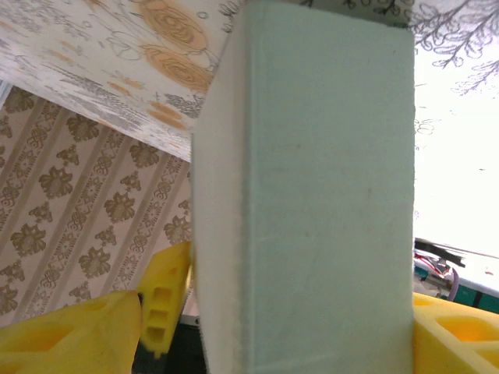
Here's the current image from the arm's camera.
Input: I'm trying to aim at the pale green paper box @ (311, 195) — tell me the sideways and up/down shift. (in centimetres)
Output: 1.1 cm to the right, 4.3 cm up.
